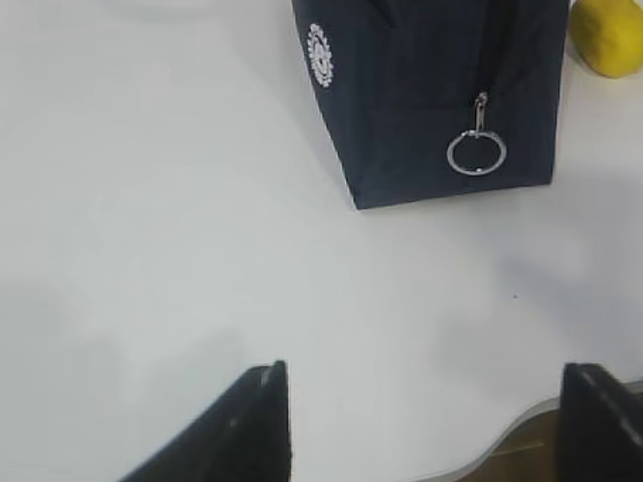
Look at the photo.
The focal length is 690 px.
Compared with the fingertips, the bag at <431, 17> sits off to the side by 4mm to the right.
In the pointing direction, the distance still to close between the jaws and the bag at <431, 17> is 200mm.
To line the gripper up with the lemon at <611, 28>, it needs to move 118mm to the right.
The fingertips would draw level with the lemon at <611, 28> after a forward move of 349mm.
